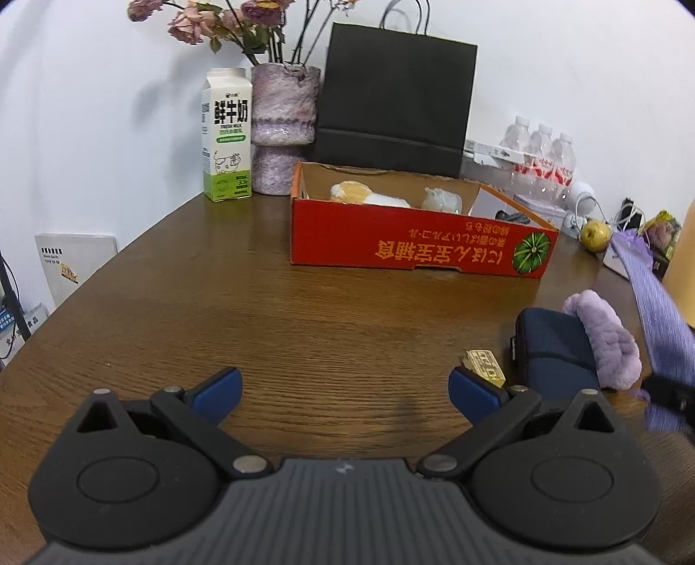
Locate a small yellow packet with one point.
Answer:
(484, 370)

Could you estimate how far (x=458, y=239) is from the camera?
337 millimetres

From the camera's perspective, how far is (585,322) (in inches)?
8.74

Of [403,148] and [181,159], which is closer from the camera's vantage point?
[403,148]

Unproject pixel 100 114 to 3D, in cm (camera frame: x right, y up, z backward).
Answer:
(-62.2, 44.6, -55.5)

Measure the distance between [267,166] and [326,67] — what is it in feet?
0.680

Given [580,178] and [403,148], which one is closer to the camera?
[403,148]

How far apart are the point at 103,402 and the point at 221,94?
0.510m

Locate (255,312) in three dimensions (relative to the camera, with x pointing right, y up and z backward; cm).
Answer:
(-7.5, -1.9, -26.4)

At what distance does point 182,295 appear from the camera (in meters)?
0.272

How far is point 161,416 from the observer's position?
77 millimetres

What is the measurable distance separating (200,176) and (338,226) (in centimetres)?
50.6

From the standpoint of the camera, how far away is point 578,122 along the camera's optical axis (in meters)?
0.543

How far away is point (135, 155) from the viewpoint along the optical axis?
0.621 m

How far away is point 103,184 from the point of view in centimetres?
65.3

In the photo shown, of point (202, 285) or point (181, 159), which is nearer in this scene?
point (202, 285)

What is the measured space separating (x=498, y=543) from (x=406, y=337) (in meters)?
0.221

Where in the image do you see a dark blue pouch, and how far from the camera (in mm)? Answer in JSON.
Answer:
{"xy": [552, 348], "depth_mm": 202}

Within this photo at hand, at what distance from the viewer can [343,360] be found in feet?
0.738
